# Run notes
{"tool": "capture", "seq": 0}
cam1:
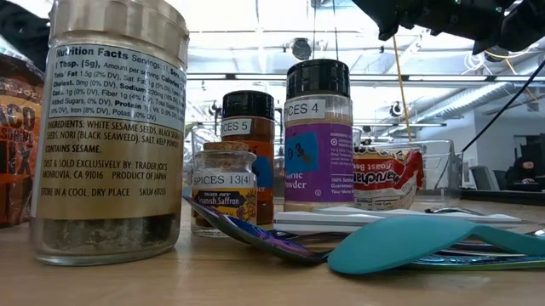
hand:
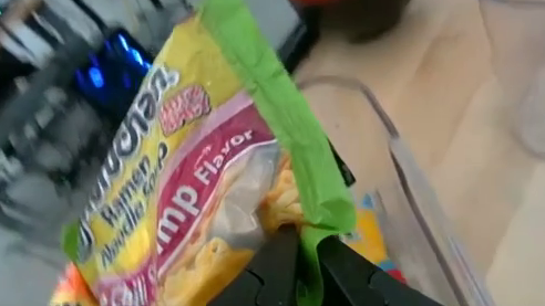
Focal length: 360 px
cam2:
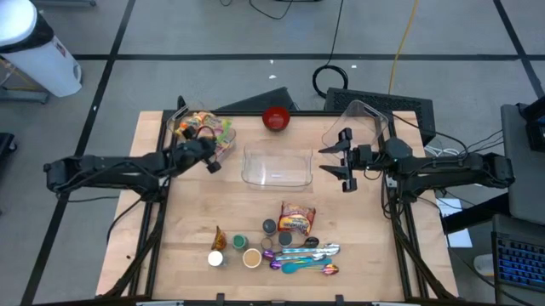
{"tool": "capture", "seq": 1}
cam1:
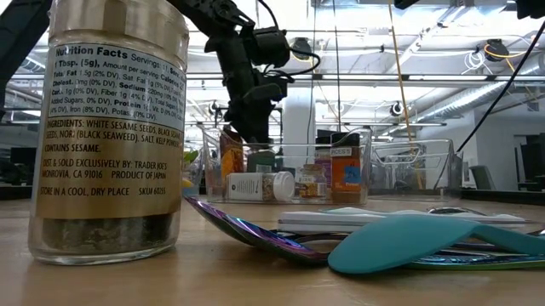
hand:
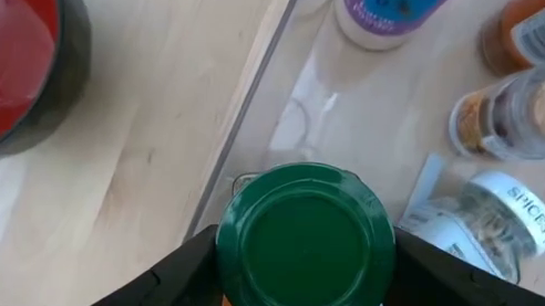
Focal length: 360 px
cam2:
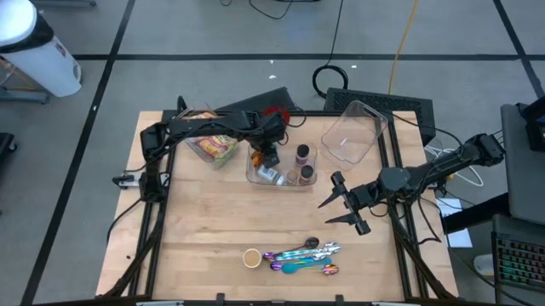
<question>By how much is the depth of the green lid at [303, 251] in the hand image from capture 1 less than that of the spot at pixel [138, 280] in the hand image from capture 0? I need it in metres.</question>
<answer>0.046</answer>
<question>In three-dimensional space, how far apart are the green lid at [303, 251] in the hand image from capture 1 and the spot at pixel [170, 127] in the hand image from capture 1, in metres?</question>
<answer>0.136</answer>
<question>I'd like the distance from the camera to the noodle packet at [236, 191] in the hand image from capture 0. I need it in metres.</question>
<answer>0.109</answer>
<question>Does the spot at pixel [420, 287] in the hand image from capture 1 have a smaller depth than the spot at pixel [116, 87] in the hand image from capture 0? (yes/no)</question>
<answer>yes</answer>
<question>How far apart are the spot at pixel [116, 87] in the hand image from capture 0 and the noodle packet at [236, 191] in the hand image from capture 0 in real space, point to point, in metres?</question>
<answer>2.225</answer>
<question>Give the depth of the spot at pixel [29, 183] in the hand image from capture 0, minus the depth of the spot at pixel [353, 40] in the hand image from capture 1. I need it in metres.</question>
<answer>2.170</answer>
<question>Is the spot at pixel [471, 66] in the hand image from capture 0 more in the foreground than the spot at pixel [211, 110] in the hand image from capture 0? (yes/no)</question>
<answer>no</answer>
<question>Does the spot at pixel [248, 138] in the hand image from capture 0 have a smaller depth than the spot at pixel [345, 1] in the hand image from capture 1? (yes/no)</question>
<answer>yes</answer>
